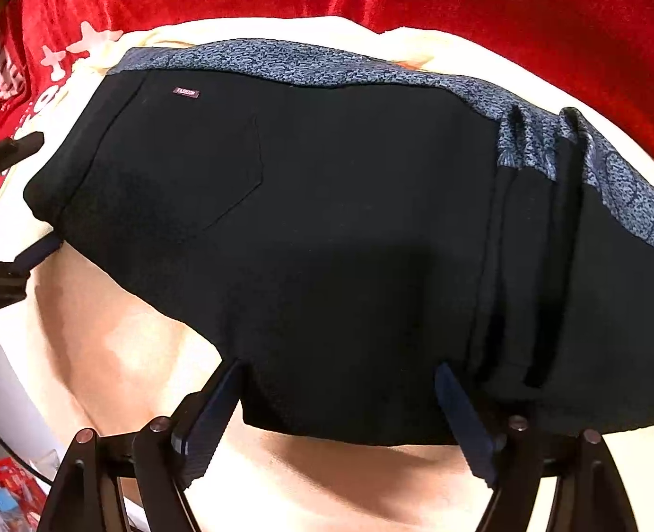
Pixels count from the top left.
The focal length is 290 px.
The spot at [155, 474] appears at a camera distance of 4.7 centimetres.
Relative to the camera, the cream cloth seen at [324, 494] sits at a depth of 11.7 centimetres.
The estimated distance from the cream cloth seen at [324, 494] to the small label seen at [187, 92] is 27.4 centimetres.
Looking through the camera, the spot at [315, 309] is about 12.8 centimetres away.
